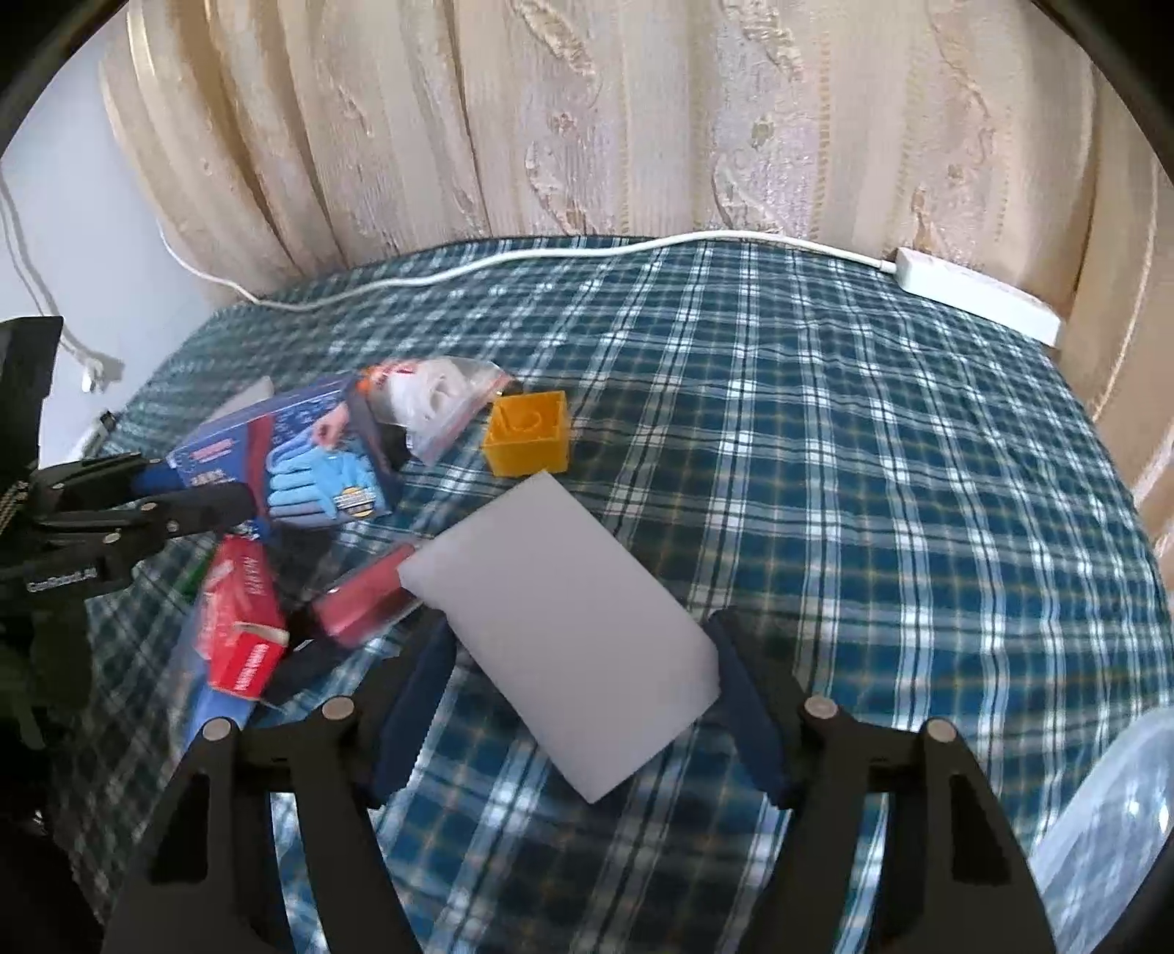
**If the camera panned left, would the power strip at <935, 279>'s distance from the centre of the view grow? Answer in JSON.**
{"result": "yes"}

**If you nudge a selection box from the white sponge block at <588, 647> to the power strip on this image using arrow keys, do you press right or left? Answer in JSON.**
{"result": "right"}

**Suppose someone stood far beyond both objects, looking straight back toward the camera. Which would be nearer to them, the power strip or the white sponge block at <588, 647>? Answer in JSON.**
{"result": "the power strip"}

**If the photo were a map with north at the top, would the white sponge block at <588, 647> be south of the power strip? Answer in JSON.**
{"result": "yes"}

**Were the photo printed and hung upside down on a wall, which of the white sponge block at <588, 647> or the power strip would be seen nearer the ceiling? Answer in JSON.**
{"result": "the white sponge block"}

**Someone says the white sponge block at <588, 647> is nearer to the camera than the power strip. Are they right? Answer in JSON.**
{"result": "yes"}

